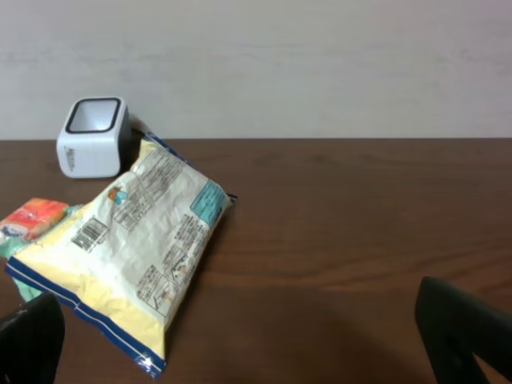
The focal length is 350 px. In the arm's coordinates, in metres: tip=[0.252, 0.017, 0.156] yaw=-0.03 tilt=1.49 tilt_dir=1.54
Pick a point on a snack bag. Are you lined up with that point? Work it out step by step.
Snack bag: at (113, 260)
Spot straight below the gripper: below the picture
Error right in the picture ≈ -0.089 m
Error up in the picture ≈ 0.131 m
Picture right, in the arm's axes = (cos(yaw), sin(yaw)) = (cos(-0.03), sin(-0.03)) = (1.000, -0.030)
Picture up, in the arm's axes = (-sin(yaw), cos(yaw)) = (0.030, 1.000)
Move = error right × picture right + error up × picture up = -0.089 × (1.000, -0.030) + 0.131 × (0.030, 1.000) = (-0.085, 0.134) m
New position = tip + move = (0.252, 0.017) + (-0.085, 0.134) = (0.167, 0.151) m
Distance to move = √((-0.085)² + 0.134²) = 0.159 m
Lined up (within 0.02 m)? 0.159 ≥ 0.02, so no
